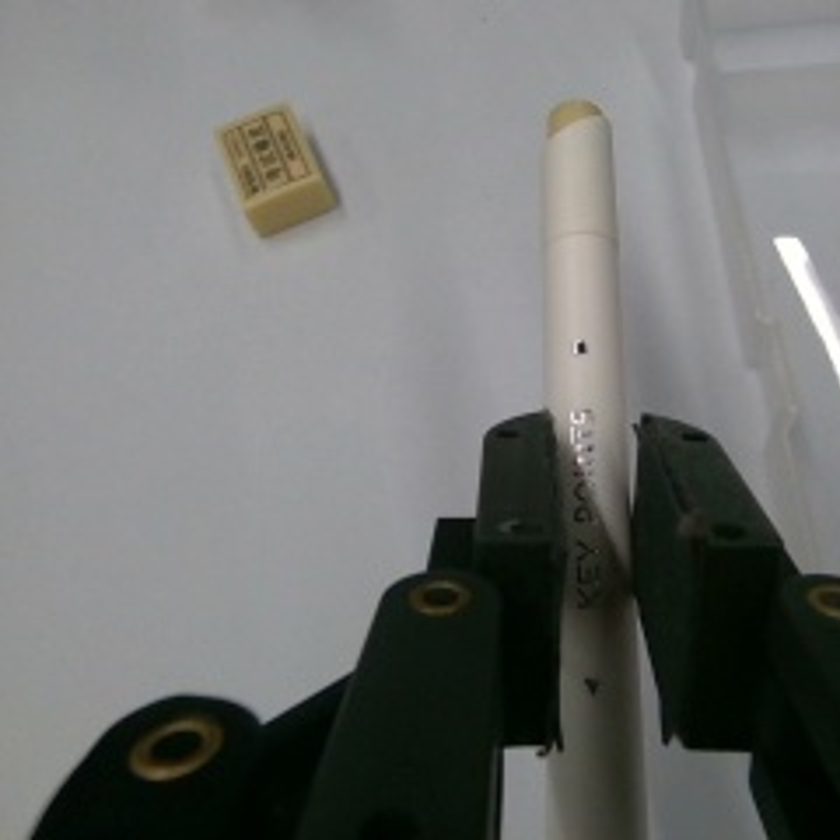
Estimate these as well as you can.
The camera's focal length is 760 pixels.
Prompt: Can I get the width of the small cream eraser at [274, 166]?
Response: 2 cm.

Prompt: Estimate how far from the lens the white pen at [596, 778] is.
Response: 8 cm.

